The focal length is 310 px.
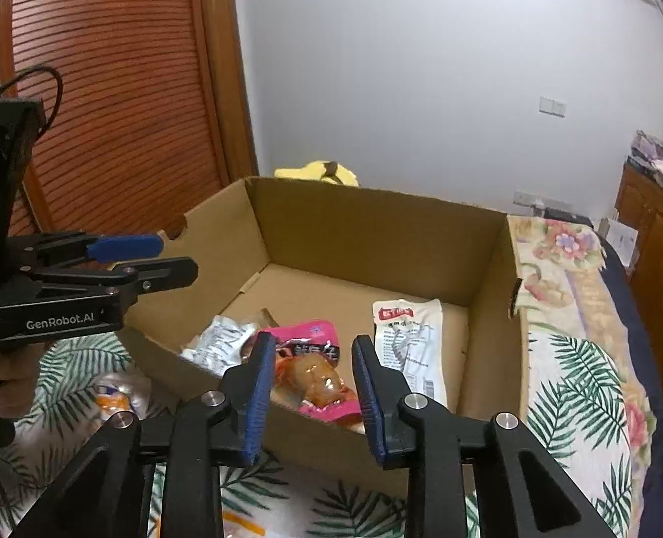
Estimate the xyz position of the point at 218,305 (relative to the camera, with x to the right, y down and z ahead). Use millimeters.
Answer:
(-132, 43, 342)

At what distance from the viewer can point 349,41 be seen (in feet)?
4.746

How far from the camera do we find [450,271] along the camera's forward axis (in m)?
0.316

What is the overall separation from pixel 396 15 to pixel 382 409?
75.39 inches

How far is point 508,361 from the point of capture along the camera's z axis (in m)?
0.151

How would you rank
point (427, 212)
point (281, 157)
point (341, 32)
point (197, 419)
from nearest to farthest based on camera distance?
point (197, 419) < point (427, 212) < point (341, 32) < point (281, 157)

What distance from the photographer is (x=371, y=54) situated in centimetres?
146.4

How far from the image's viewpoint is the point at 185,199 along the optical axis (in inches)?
37.26

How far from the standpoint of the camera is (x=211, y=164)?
3.389 feet

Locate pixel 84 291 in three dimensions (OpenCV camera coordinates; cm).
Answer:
(-11.0, 1.1, 10.4)

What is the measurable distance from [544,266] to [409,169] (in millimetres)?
1211

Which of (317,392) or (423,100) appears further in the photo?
(423,100)

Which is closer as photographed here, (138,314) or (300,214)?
(138,314)

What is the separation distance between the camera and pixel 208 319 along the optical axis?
32.9cm

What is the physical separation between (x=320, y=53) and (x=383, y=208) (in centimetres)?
177.0

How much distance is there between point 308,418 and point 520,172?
1.961 m

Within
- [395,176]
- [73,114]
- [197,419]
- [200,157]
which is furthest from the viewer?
[395,176]

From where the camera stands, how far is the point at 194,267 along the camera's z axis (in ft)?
0.586

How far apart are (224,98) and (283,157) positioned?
1098 mm

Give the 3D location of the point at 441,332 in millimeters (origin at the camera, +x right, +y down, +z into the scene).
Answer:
(117, 67, 307)

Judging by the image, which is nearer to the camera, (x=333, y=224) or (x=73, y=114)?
(x=333, y=224)

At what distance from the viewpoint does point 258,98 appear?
1.869 metres

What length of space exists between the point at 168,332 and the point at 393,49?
1811 millimetres
